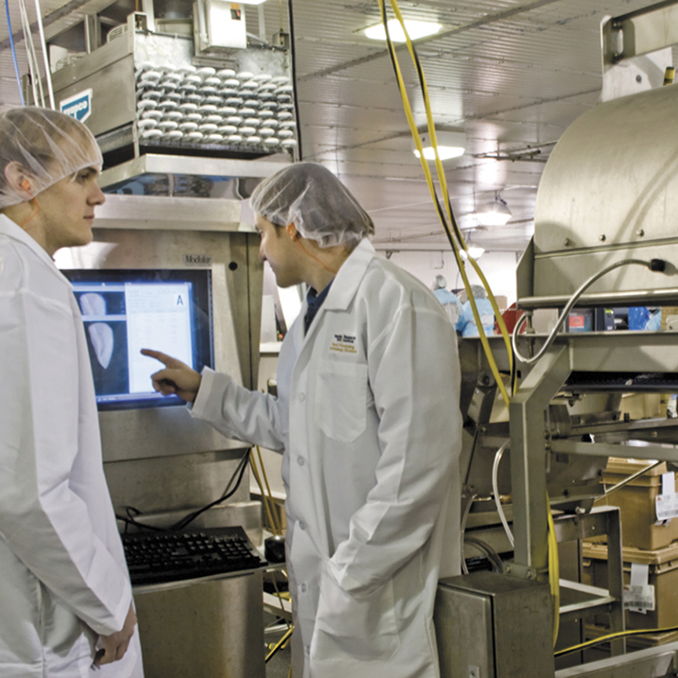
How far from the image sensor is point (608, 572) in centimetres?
287

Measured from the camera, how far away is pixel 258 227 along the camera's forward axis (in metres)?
1.70

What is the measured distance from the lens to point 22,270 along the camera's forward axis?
119 cm

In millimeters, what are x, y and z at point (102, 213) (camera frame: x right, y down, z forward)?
(-553, -293, 1822)

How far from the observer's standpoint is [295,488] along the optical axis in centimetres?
158

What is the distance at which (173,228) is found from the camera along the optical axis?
6.24 ft

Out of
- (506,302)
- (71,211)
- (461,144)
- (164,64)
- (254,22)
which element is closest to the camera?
(71,211)

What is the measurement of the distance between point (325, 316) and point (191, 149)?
0.52 meters

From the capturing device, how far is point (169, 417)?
6.16 ft

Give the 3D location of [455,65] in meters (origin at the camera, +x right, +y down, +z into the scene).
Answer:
(0.72, -1.70, 4.84)

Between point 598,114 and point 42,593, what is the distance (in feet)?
5.06

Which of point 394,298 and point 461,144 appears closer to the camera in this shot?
point 394,298

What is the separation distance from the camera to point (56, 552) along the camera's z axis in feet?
3.76

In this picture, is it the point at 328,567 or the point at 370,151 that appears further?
the point at 370,151

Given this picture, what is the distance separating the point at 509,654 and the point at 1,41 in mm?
4030

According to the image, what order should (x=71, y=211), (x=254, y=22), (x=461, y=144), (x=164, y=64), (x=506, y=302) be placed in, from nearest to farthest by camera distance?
(x=71, y=211) < (x=164, y=64) < (x=254, y=22) < (x=461, y=144) < (x=506, y=302)

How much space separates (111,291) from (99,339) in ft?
0.38

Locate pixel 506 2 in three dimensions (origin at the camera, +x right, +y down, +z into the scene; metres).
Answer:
(0.84, -1.69, 3.93)

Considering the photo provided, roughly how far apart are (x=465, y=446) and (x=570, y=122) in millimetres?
4996

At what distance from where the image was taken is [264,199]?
5.44 ft

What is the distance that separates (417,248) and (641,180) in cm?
1301

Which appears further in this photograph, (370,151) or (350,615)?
(370,151)

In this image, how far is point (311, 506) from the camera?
155 cm
